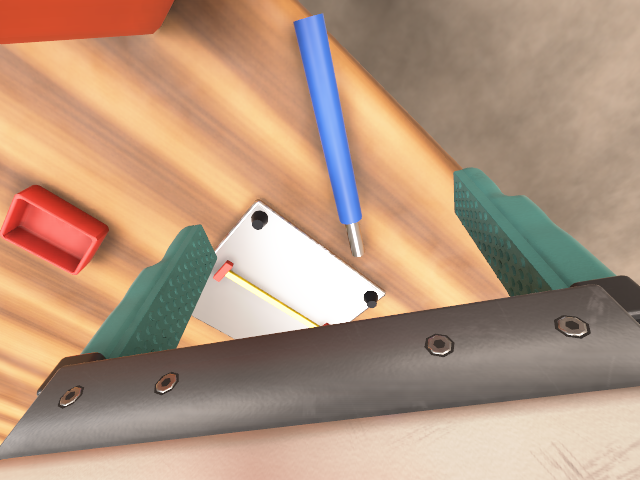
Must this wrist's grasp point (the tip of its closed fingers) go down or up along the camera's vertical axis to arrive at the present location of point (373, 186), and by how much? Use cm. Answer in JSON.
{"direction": "up", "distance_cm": 2.7}

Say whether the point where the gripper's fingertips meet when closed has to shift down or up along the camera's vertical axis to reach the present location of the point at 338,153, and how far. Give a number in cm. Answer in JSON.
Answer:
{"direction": "up", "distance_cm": 4.2}

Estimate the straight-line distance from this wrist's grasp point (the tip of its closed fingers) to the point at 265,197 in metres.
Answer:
0.097

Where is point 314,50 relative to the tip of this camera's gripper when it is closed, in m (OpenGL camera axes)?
(-0.005, 0.088, -0.023)

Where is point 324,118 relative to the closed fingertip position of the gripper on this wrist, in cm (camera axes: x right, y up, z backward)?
(0.0, 5.9, -4.2)

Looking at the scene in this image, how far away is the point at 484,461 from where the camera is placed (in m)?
0.041

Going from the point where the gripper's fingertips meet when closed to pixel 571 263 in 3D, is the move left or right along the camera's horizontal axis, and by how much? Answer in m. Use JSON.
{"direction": "right", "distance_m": 0.058}

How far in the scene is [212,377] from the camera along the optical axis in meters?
0.063

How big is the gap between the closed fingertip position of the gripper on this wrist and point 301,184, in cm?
8.6

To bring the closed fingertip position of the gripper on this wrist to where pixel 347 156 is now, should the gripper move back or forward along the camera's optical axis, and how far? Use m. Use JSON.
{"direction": "forward", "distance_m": 0.056}

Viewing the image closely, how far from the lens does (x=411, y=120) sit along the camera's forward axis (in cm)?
22.2

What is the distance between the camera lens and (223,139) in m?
0.217

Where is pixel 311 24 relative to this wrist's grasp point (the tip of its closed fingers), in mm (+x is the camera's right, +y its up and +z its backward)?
(-7, 97, -17)

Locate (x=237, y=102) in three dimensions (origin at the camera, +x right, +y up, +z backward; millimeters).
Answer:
(-50, 83, -205)

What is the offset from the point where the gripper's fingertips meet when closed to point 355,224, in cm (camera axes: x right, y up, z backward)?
(2.2, 0.1, -8.2)

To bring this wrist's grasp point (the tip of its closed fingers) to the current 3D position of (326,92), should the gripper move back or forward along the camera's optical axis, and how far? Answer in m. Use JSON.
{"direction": "forward", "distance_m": 0.034}

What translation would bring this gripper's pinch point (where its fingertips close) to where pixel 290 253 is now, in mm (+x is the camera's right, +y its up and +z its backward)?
(-25, -20, -104)

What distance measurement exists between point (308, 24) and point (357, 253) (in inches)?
5.67
